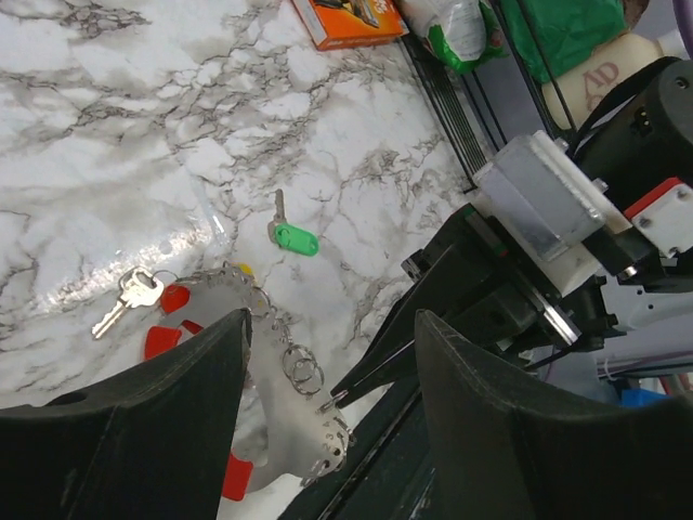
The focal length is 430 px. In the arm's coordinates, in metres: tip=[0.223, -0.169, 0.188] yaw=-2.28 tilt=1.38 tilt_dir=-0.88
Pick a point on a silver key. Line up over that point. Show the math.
Silver key: at (138, 293)
Where the gripper would land: (154, 381)
Gap right in the picture ~ -0.022 m
Gap up in the picture ~ 0.053 m
Picture right, in the arm's axes = (cos(yaw), sin(yaw)) = (cos(-2.28), sin(-2.28)) = (-0.651, -0.759)
Picture up, in the arm's axes = (-sin(yaw), cos(yaw)) = (0.759, -0.651)
Move = gap right * picture right + gap up * picture up = -0.022 * (-0.651, -0.759) + 0.053 * (0.759, -0.651) = (0.055, -0.018) m
Target = tip + move = (0.223, -0.169) + (0.055, -0.018) = (0.278, -0.187) m
Distance to move = sqrt(0.055**2 + (-0.018)**2) = 0.058 m
Lined up before moving (within 0.02 m)? 0.058 >= 0.02, so no
